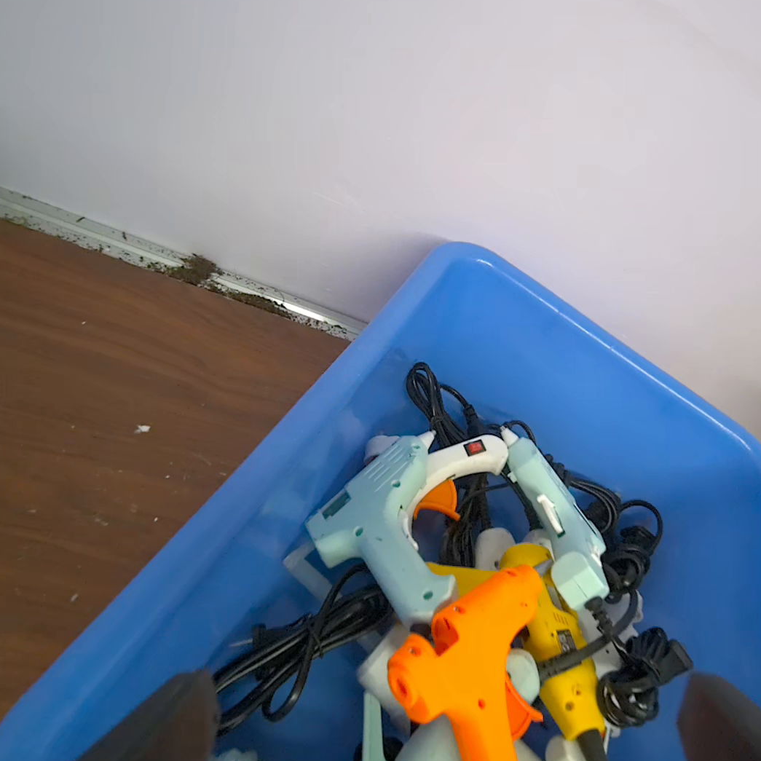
how far is the blue storage box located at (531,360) away from the gripper tips
[cm]
Answer: 33.4 cm
fingers to the orange glue gun located at (448,676) how far
[cm]
Answer: 14.6 cm
please estimate depth for the mint glue gun located at (361,524)
[cm]
Answer: 29.8 cm
In which lateral direction, left or right, does the mint glue gun located at (361,524) sit relative to the gripper?
Answer: left
